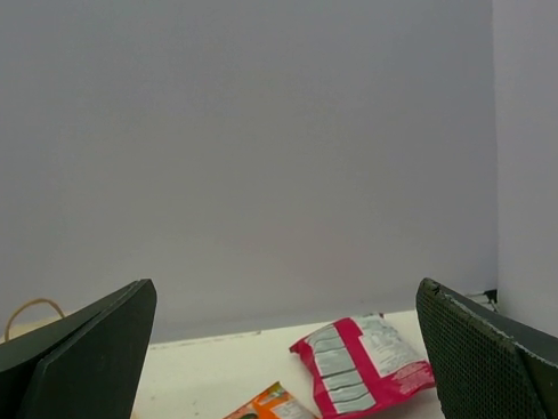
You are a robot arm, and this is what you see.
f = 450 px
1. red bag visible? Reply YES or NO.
YES.
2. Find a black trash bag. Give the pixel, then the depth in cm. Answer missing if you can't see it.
missing
